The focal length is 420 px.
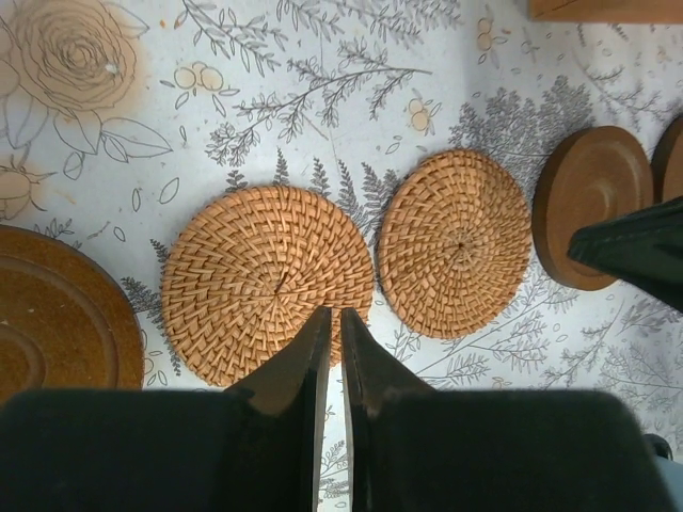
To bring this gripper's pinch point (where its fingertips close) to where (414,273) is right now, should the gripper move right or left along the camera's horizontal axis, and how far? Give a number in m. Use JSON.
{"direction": "right", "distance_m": 0.041}

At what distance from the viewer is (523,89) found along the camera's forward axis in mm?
242

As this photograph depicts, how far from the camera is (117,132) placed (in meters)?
0.160

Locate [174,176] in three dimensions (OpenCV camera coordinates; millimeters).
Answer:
(-70, -35, 171)

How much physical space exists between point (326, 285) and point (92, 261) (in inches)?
3.87

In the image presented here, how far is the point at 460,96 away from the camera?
0.224 m

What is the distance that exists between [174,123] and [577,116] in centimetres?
24.2

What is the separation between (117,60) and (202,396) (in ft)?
0.550

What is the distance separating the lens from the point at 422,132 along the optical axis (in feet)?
0.713

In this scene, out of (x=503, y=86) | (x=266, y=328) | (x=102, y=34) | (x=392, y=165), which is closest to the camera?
(x=102, y=34)

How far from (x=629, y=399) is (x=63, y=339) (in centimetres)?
40.1

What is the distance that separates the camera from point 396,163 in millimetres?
214

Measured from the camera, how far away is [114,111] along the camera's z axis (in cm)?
15.8

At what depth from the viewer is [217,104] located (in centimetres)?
17.3

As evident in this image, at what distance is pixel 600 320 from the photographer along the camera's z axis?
0.308m

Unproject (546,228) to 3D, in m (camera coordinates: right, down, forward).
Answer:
(0.124, -0.020, 0.253)

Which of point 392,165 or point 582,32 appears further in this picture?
point 582,32

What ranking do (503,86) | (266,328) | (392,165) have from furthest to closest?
(503,86), (392,165), (266,328)

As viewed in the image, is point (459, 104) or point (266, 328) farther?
point (459, 104)

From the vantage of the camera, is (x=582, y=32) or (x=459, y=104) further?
(x=582, y=32)

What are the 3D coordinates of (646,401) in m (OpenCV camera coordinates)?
(0.260, 0.121, 0.354)

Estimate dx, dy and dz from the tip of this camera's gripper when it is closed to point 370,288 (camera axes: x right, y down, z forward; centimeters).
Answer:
(1.7, -0.5, 6.1)

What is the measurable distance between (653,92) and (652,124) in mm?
22

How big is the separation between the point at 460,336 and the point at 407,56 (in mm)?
156

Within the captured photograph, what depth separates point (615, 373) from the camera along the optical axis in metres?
0.328

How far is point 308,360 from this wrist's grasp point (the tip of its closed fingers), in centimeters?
5.5

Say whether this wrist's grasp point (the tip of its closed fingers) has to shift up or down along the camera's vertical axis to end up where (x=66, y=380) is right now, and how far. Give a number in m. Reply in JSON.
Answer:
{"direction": "down", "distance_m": 0.027}
